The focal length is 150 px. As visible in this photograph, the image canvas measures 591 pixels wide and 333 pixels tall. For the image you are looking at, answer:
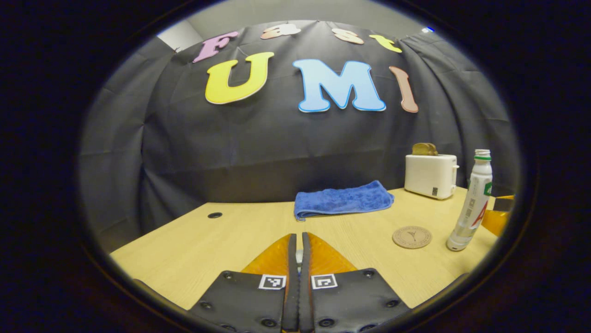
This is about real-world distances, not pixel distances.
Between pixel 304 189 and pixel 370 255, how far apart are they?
0.416 m

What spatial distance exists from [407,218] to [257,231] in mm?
426

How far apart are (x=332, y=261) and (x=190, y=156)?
27.82 inches

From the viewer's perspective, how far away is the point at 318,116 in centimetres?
54.2

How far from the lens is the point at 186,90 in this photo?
0.517m

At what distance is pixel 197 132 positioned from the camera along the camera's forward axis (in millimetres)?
541

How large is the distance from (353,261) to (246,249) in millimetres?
222

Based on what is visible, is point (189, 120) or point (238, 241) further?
point (189, 120)

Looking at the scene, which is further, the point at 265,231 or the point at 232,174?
the point at 232,174

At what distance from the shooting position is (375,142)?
545 mm

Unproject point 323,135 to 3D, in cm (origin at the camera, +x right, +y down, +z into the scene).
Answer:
(10.8, -15.5, 55.0)

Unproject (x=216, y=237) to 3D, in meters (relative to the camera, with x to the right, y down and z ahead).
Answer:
(-0.209, 0.201, 0.314)

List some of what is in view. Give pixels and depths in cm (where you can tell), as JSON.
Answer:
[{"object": "coaster", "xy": [411, 237], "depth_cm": 21.6}, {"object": "teapot lid", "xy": [299, 255]}]

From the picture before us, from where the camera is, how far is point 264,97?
0.540 m

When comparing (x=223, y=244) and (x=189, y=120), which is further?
(x=189, y=120)

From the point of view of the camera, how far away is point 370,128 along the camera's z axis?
1.765ft

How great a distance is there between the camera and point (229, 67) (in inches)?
20.77

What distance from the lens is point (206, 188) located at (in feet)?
1.980
